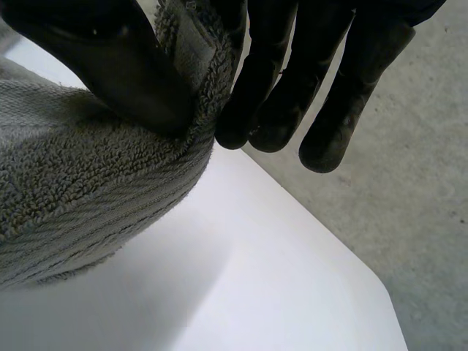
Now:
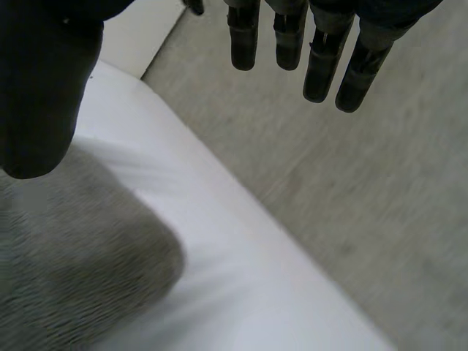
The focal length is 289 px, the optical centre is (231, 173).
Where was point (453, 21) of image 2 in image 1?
out of view
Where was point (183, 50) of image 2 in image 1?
out of view
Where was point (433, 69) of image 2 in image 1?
out of view
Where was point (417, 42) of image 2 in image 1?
out of view
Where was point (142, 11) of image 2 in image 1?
out of view
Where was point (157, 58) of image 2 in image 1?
out of view
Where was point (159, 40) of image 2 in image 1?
out of view
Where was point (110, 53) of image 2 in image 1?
out of view
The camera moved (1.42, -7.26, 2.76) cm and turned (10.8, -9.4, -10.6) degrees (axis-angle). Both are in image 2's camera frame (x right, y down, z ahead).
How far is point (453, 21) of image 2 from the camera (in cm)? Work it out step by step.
In image 1: out of view, so can't triangulate
Depth by eye ≈ 53.3 cm
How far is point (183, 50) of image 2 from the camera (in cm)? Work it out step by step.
In image 1: out of view, so can't triangulate
Depth by eye ≈ 83.1 cm
